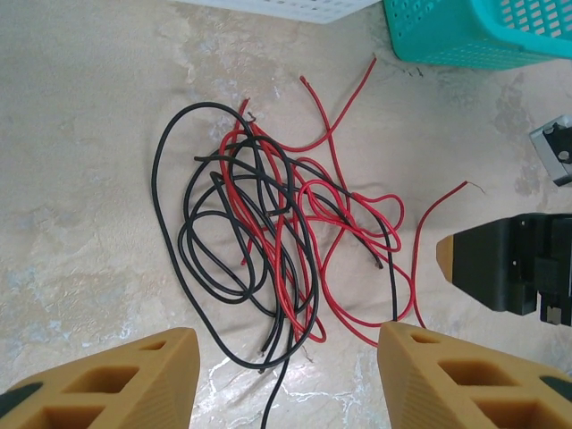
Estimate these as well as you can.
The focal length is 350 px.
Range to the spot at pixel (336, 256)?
29.2 centimetres.
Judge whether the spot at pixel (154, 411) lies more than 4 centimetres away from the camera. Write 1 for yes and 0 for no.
1
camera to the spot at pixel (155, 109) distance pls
23.7 centimetres.
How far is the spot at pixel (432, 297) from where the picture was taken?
33.9 centimetres.
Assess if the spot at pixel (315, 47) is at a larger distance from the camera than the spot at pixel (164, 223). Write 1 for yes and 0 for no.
1
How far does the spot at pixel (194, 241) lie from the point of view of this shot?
23.9 centimetres.
